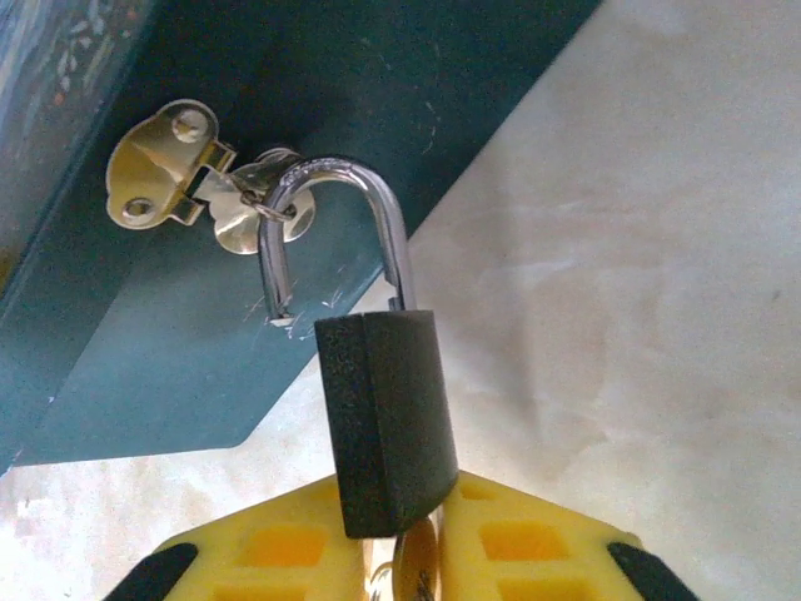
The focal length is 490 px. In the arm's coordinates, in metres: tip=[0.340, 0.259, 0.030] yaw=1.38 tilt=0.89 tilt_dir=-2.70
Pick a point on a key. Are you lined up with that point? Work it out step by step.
Key: at (407, 570)
Where the gripper would land if lowered vertically: (454, 481)
Gap right in the image ≈ 0.009 m, ignoring height (the point only appears left of the landing spot because of the viewpoint)
Gap up in the image ≈ -0.009 m
Image right, in the arm's axes = (cos(yaw), sin(yaw)) = (cos(1.38), sin(1.38)) = (0.190, 0.982)
Image up, in the arm's axes = (-sin(yaw), cos(yaw)) = (-0.982, 0.190)
Move = gap right × image right + gap up × image up = 0.009 × (0.190, 0.982) + (-0.009) × (-0.982, 0.190) = (0.011, 0.007) m
Goal = tip + move = (0.340, 0.259) + (0.011, 0.007) = (0.351, 0.266) m
Length of the move = √(0.011² + 0.007²) = 0.013 m
Lined up (within 0.02 m)? 0.013 < 0.02, so yes
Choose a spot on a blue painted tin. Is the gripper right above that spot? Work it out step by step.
Blue painted tin: at (413, 75)
Where the gripper would land if lowered vertically: (454, 481)
Gap right in the image ≈ 0.013 m, ignoring height (the point only appears left of the landing spot because of the viewpoint)
Gap up in the image ≈ 0.076 m
Image right, in the arm's axes = (cos(yaw), sin(yaw)) = (cos(1.38), sin(1.38)) = (0.190, 0.982)
Image up, in the arm's axes = (-sin(yaw), cos(yaw)) = (-0.982, 0.190)
Move = gap right × image right + gap up × image up = 0.013 × (0.190, 0.982) + 0.076 × (-0.982, 0.190) = (-0.072, 0.027) m
Goal = tip + move = (0.340, 0.259) + (-0.072, 0.027) = (0.268, 0.286) m
Length of the move = √((-0.072)² + 0.027²) = 0.077 m
Lined up (within 0.02 m)? 0.077 ≥ 0.02, so no
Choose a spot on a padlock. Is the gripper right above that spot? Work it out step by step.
Padlock: at (382, 426)
Where the gripper would land if lowered vertically: (454, 481)
Gap right in the image ≈ 0.017 m, ignoring height (the point only appears left of the landing spot because of the viewpoint)
Gap up in the image ≈ 0.012 m
Image right, in the arm's axes = (cos(yaw), sin(yaw)) = (cos(1.38), sin(1.38)) = (0.190, 0.982)
Image up, in the arm's axes = (-sin(yaw), cos(yaw)) = (-0.982, 0.190)
Move = gap right × image right + gap up × image up = 0.017 × (0.190, 0.982) + 0.012 × (-0.982, 0.190) = (-0.009, 0.019) m
Goal = tip + move = (0.340, 0.259) + (-0.009, 0.019) = (0.331, 0.278) m
Length of the move = √((-0.009)² + 0.019²) = 0.021 m
Lined up (within 0.02 m)? 0.021 ≥ 0.02, so no
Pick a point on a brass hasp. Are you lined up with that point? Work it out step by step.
Brass hasp: at (160, 169)
Where the gripper would land if lowered vertically: (454, 481)
Gap right in the image ≈ -0.009 m
Gap up in the image ≈ 0.049 m
Image right, in the arm's axes = (cos(yaw), sin(yaw)) = (cos(1.38), sin(1.38)) = (0.190, 0.982)
Image up, in the arm's axes = (-sin(yaw), cos(yaw)) = (-0.982, 0.190)
Move = gap right × image right + gap up × image up = -0.009 × (0.190, 0.982) + 0.049 × (-0.982, 0.190) = (-0.050, 0.000) m
Goal = tip + move = (0.340, 0.259) + (-0.050, 0.000) = (0.290, 0.259) m
Length of the move = √((-0.050)² + 0.000²) = 0.050 m
Lined up (within 0.02 m)? 0.050 ≥ 0.02, so no
